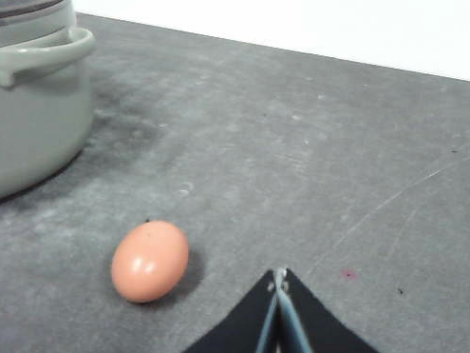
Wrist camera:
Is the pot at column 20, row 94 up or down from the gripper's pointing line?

In gripper coordinates, pointing straight at the pot at column 20, row 94 requires the gripper to move up.

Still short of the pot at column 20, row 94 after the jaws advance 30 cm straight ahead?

no

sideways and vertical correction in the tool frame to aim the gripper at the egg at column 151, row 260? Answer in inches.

It's 2.9 in left and 2.1 in down in the gripper's frame.

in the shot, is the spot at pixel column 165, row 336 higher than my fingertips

No.

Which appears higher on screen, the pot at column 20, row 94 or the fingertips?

The pot at column 20, row 94 is higher in the 2D image.

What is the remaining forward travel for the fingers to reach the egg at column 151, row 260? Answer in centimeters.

10.6 cm along the approach axis.

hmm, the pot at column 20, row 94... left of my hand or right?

Left, as far as I can tell.

